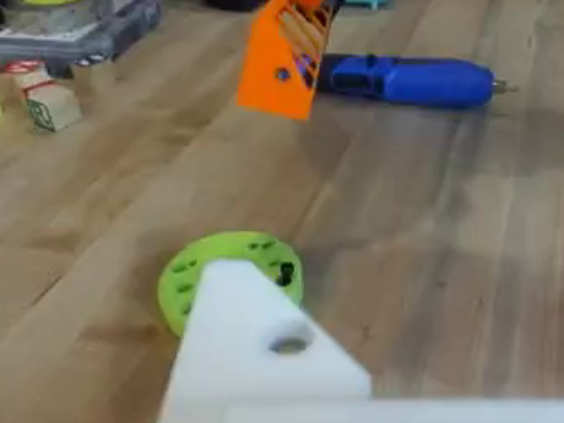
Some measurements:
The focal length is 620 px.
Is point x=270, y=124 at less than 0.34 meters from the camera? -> no
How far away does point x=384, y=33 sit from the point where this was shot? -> 0.736 meters
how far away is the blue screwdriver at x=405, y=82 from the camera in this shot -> 0.560 meters
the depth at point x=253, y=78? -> 0.318 meters
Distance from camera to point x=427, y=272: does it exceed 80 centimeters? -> no
